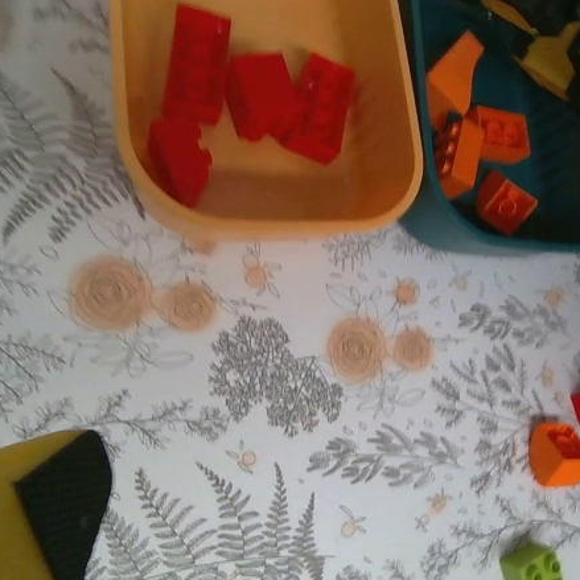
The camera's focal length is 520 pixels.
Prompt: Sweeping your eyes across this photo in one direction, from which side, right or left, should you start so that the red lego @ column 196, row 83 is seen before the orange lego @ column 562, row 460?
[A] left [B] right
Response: A

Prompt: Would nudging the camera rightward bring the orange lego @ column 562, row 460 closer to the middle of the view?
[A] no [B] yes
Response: B

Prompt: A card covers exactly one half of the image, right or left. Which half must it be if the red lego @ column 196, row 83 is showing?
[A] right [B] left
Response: A

